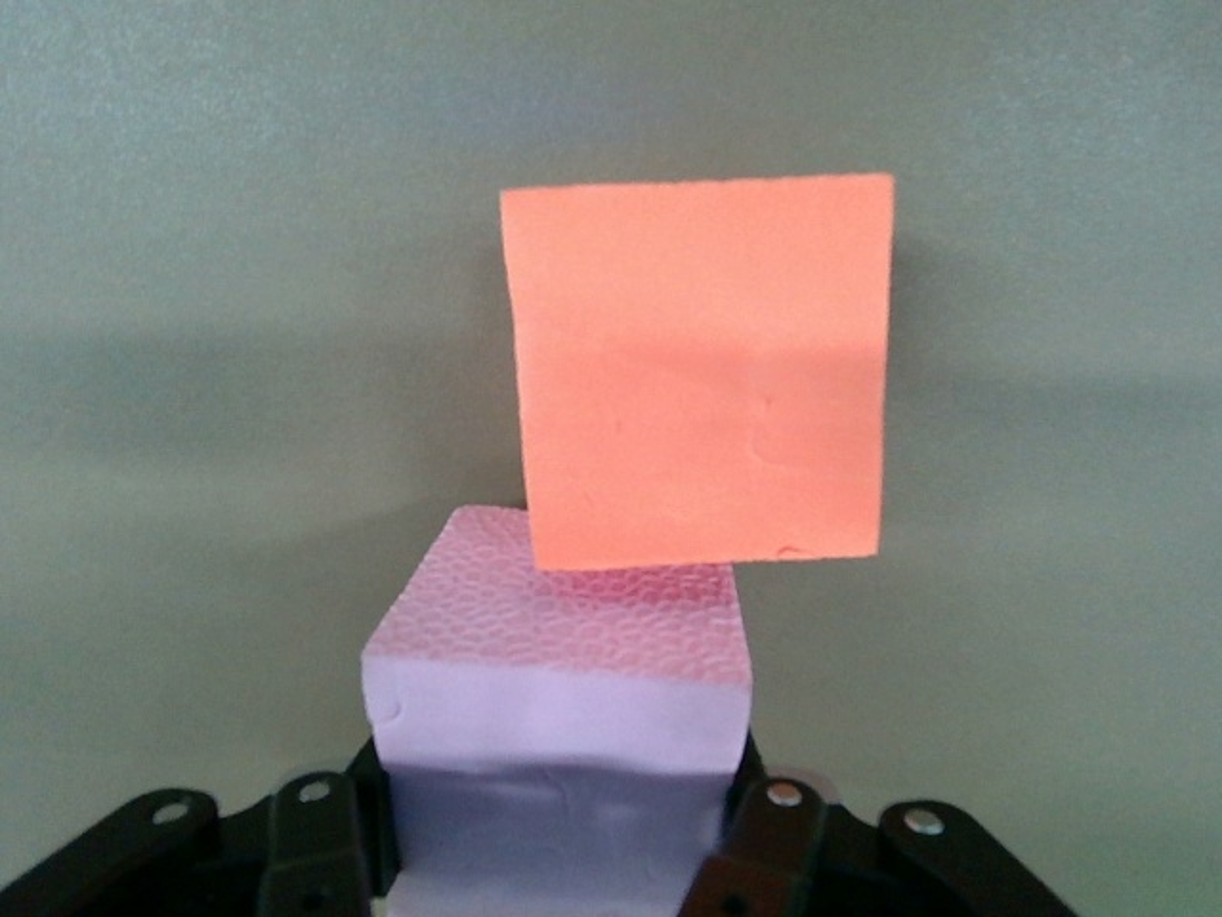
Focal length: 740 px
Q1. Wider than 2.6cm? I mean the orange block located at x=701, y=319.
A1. Yes.

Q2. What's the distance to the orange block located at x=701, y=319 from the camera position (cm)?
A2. The distance between the lens and the orange block located at x=701, y=319 is 11.0cm.

